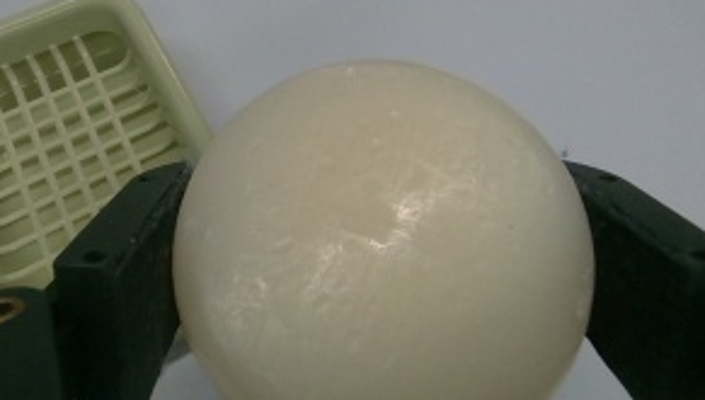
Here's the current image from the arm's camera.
Does the gap between the lens and the pale green slotted plastic tray at (37, 134) exceed 10 cm?
[A] Yes [B] No
=> A
Which is at less depth: pixel (565, 37) or the smooth cream-white ball at (383, 263)?
[A] the smooth cream-white ball at (383, 263) [B] pixel (565, 37)
=> A
i need the depth for pixel (476, 183)
[A] 7 cm [B] 11 cm [C] 5 cm
=> A
how far away is pixel (655, 95) from the camera in this shot
[A] 15 cm [B] 21 cm
=> B
